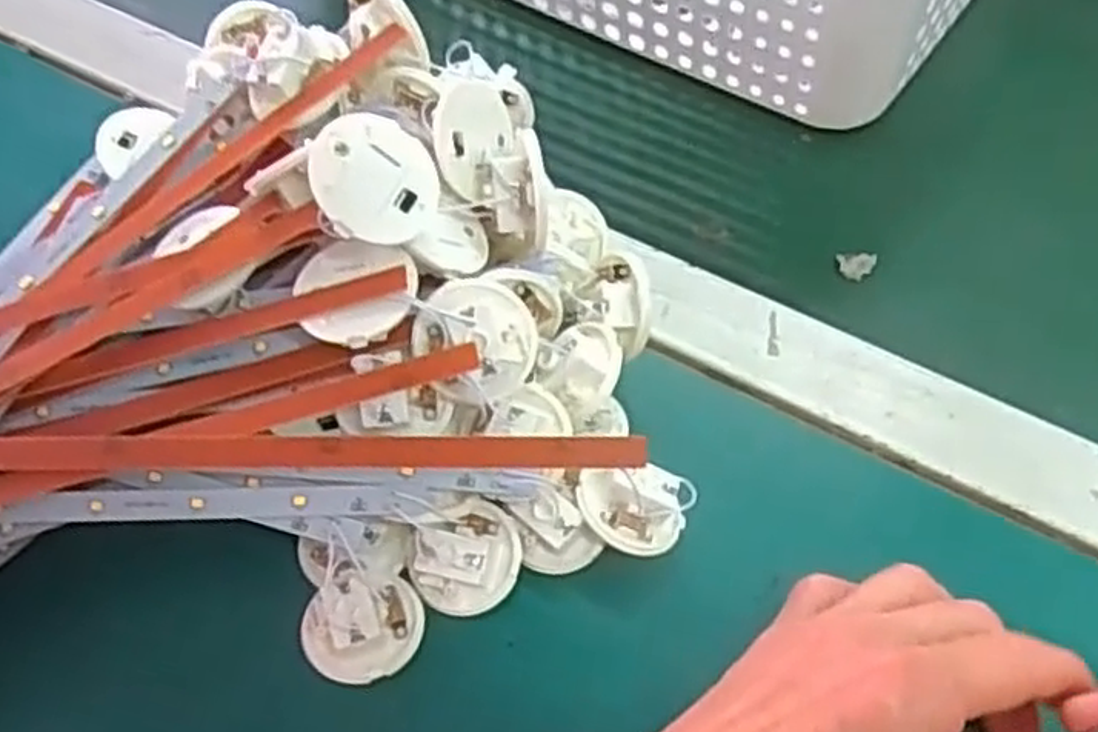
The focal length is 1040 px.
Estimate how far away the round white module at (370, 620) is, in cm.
33.0
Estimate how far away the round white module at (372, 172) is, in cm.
30.7
